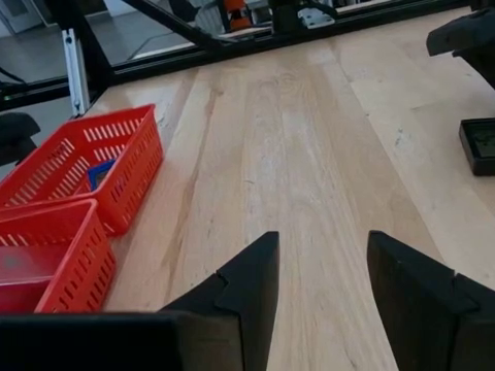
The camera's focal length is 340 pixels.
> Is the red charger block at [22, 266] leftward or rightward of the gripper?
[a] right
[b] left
b
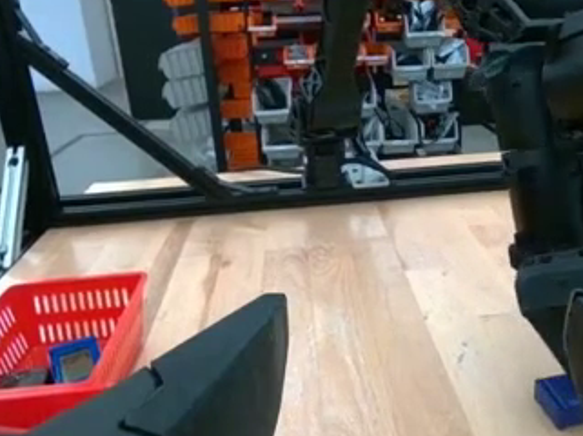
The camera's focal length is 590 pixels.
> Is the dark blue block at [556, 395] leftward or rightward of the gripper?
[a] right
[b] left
a
